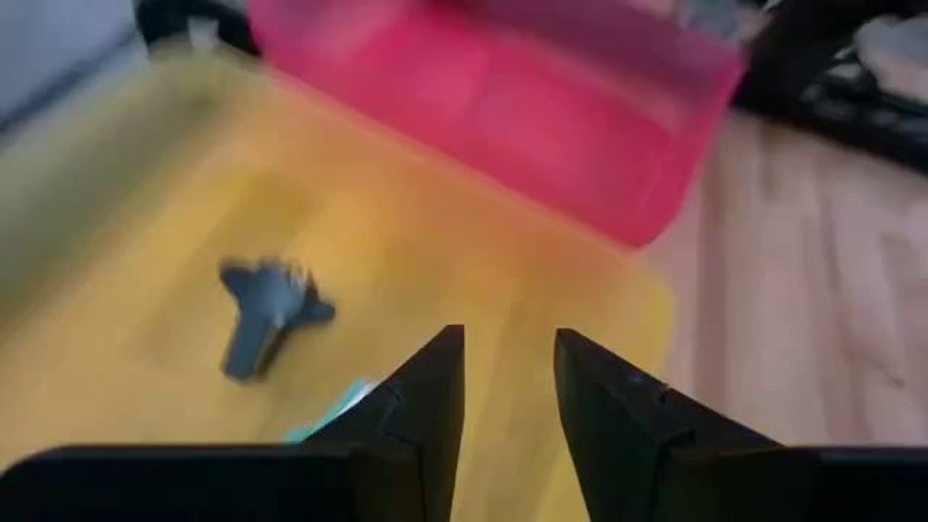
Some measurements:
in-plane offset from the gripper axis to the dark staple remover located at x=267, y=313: 3.5 inches left; 1.0 inches down.
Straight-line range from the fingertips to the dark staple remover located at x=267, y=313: 4.5 inches.
